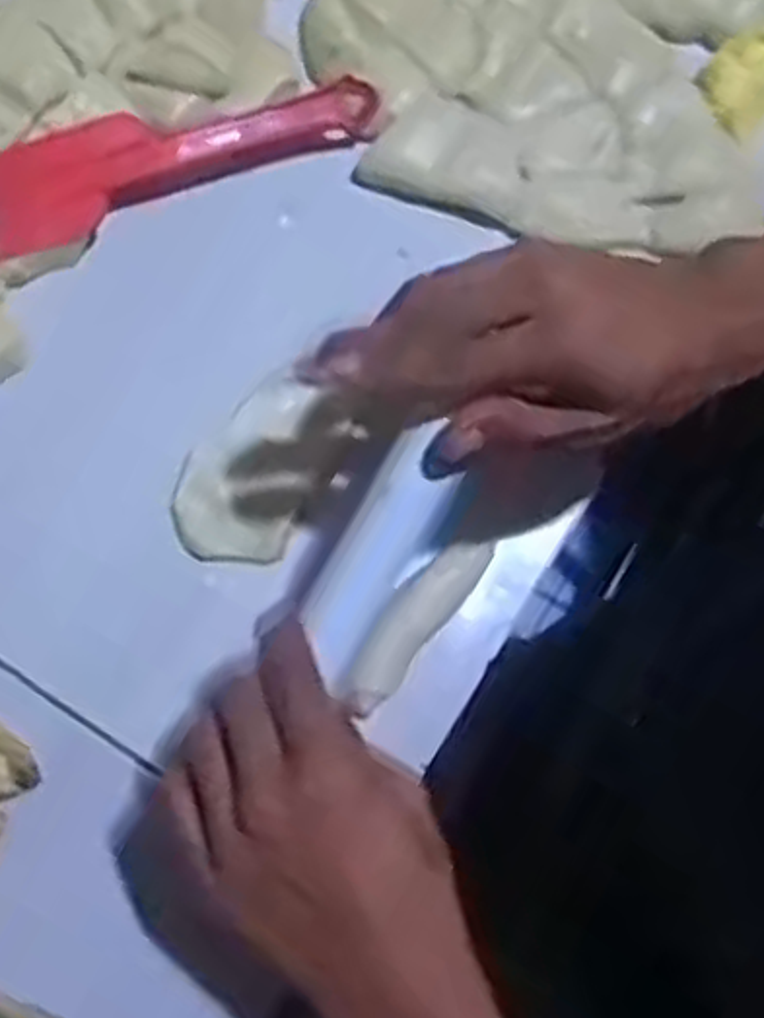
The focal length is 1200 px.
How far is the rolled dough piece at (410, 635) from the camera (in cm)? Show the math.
Endpoints: (486, 541), (351, 716)
True span ≈ 9.5 cm
Apparent span = √((486 − 351)² + (716 − 541)²) = 221 px
Distance = focal length × true span / apparent span = 1200 × 9.5 / 221 = 51.6 cm
